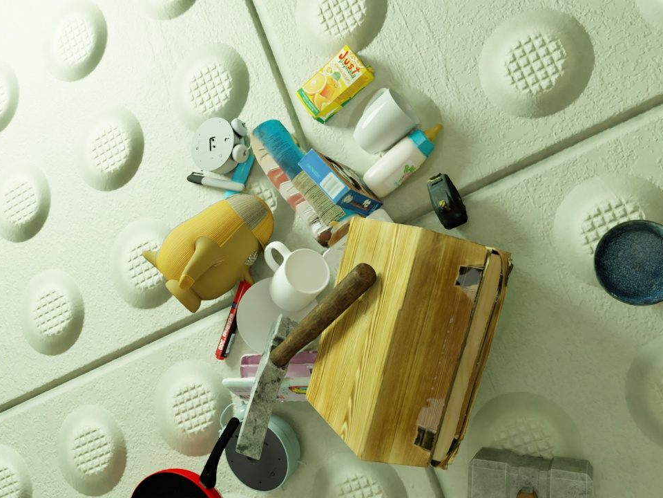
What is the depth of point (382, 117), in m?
0.96
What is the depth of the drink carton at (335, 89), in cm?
103.6
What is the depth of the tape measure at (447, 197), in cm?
94.7
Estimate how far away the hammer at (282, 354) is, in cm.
84.4
